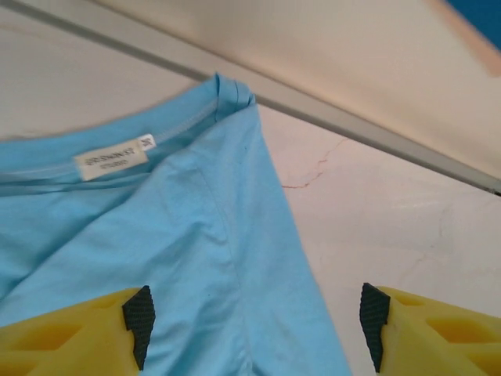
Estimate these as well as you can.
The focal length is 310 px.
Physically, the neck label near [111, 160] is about 0.041 m in length.
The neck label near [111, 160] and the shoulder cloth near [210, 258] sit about 0.097 m from each other.
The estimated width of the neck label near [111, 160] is 0.017 m.
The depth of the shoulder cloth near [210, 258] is 0.227 m.
